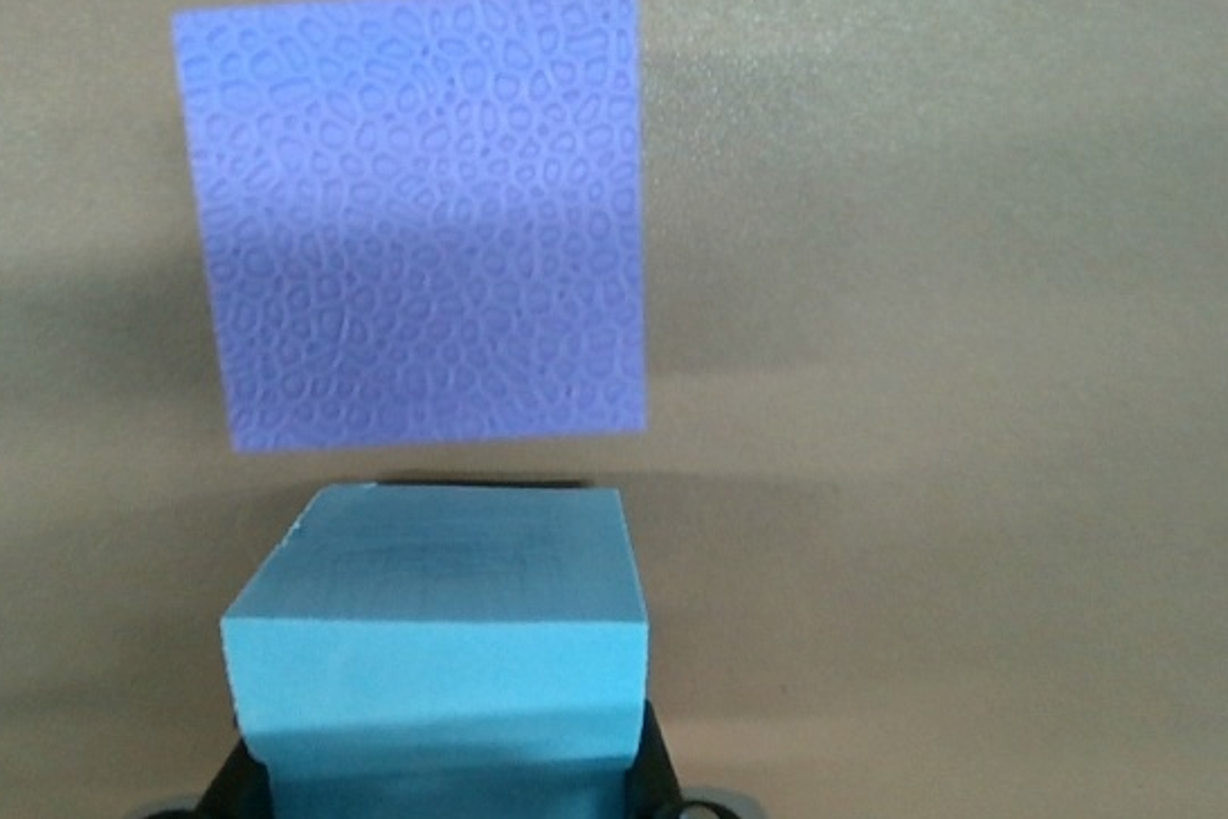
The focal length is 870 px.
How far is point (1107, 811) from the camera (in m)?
0.21
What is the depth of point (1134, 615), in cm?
19.3
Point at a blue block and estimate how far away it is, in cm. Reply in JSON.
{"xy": [441, 730], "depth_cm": 13.2}
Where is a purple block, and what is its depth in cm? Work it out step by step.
Position in the image: (414, 214)
Edges: (200, 231), (640, 205)
Size in the image = sqrt((640 - 200)**2 + (231 - 205)**2) = 441 px
Real size ~ 8.5 cm
Distance from the camera = focal length * real size / size in the image = 870 * 8.5 / 441 = 16.8 cm
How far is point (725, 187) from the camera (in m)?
0.17
